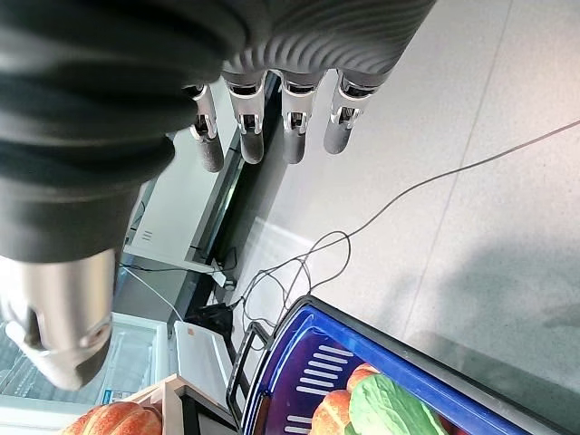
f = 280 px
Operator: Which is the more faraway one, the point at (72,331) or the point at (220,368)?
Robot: The point at (220,368)
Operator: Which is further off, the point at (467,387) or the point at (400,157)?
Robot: The point at (400,157)
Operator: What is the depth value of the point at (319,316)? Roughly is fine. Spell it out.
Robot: Sixteen inches
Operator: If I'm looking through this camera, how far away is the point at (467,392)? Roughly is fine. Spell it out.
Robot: Nine inches
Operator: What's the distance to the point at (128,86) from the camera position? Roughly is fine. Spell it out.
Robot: Two inches
